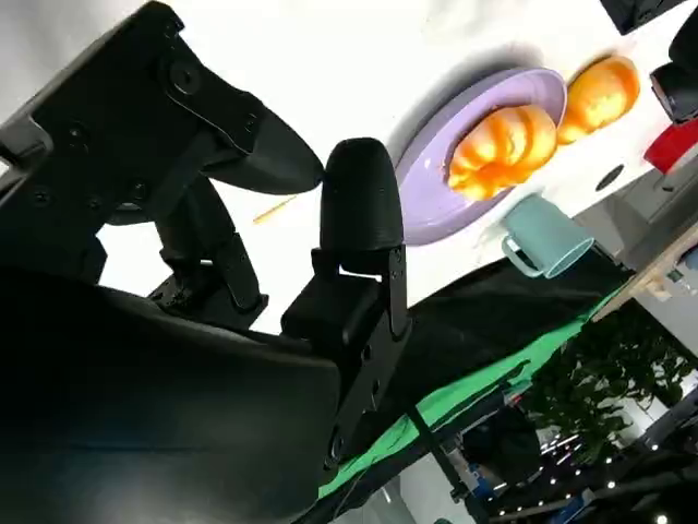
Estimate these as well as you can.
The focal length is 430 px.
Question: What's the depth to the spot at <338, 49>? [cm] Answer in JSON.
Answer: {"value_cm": 24.8}

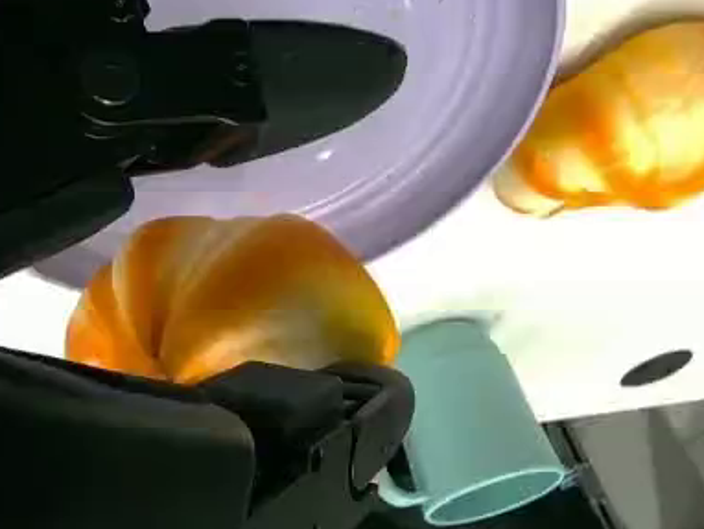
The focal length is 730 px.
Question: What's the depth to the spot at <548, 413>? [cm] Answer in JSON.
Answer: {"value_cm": 59.9}

